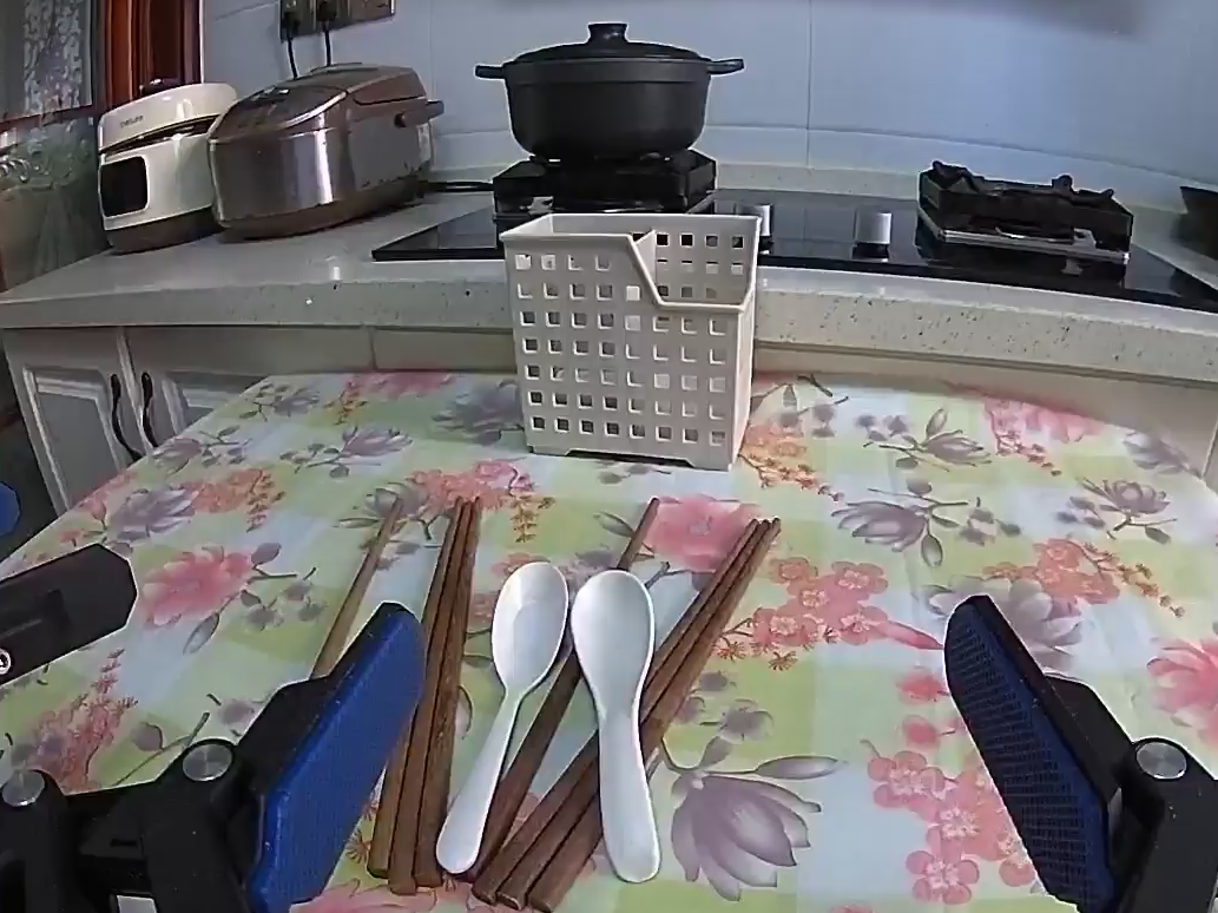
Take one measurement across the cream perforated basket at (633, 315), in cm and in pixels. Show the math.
Real size ~ 14.9 cm
Edges: (512, 338), (752, 342)
Apparent size = sqrt((752 - 512)**2 + (342 - 338)**2) = 240 px
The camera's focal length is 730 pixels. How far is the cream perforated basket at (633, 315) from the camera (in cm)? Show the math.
Distance from the camera = focal length * real size / apparent size = 730 * 14.9 / 240 = 45.3 cm
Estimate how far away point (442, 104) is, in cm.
98.0
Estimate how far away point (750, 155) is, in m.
1.032
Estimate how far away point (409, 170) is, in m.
0.923
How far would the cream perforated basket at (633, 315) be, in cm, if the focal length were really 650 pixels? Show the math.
Distance from the camera = focal length * real size / apparent size = 650 * 14.9 / 240 = 40.4 cm
